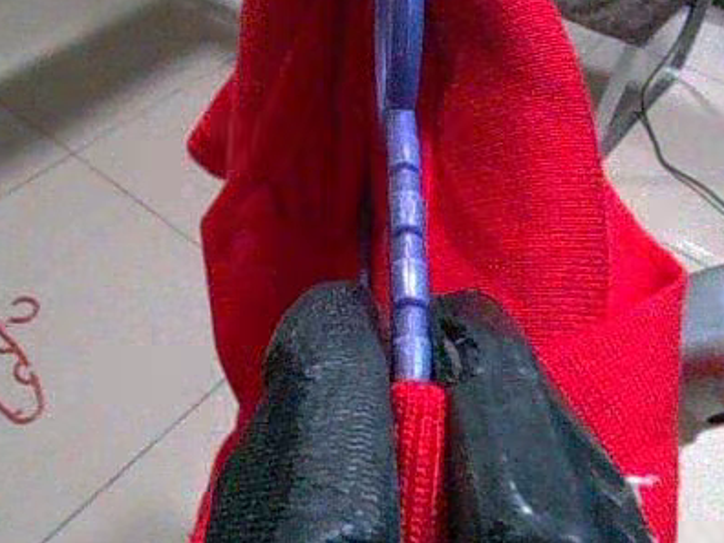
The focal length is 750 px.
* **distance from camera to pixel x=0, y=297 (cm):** 105.0
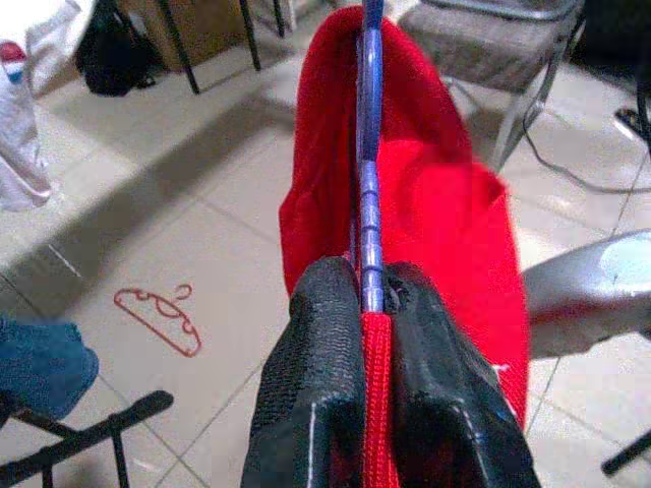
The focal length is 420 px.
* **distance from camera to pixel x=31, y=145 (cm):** 62.1
